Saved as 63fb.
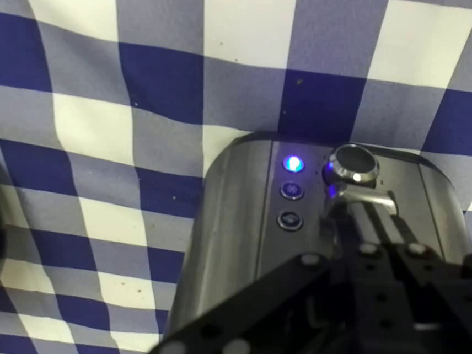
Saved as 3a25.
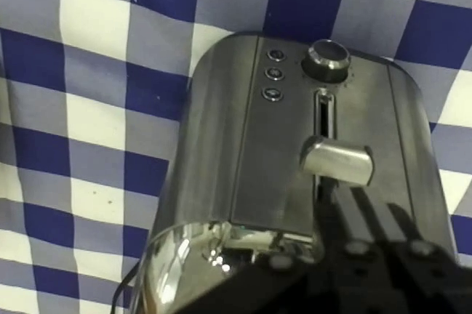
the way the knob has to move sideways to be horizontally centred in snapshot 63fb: left.
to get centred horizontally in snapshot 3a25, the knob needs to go left.
